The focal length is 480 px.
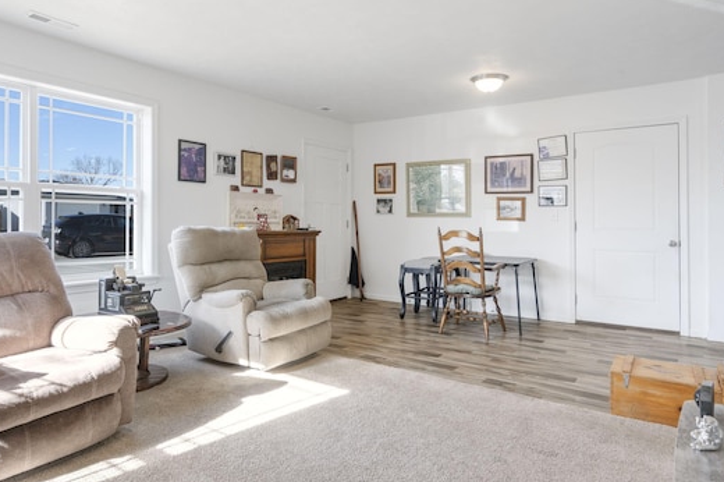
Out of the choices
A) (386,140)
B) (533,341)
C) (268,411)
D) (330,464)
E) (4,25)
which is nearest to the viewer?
(330,464)

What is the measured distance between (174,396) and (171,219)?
2.00 meters

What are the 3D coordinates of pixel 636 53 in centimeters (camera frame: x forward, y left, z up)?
(390, -219, 150)

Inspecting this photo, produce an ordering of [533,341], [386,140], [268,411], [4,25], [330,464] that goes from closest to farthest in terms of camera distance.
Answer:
1. [330,464]
2. [268,411]
3. [4,25]
4. [533,341]
5. [386,140]

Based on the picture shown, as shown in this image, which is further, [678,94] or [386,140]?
[386,140]

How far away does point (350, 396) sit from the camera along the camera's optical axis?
2945mm

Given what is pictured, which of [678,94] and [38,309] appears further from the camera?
[678,94]

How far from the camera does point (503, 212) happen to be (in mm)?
5658

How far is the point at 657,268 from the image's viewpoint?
4.90 metres

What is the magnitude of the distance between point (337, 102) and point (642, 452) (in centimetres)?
436

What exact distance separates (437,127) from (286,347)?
148 inches

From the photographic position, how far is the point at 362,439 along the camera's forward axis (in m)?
2.39

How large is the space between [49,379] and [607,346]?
4170 mm

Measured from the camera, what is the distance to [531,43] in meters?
3.68

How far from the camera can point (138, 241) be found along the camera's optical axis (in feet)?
14.0

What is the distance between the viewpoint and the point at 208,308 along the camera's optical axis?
11.6 feet

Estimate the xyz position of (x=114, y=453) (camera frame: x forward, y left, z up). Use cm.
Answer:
(218, 113, -97)

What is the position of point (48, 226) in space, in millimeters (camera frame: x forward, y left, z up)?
(3645, 2460, 115)

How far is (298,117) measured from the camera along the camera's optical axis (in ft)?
19.0

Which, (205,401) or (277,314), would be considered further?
(277,314)

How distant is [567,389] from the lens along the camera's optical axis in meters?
3.18

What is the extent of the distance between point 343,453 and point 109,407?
1.10 metres

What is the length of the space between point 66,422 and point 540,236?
15.7ft
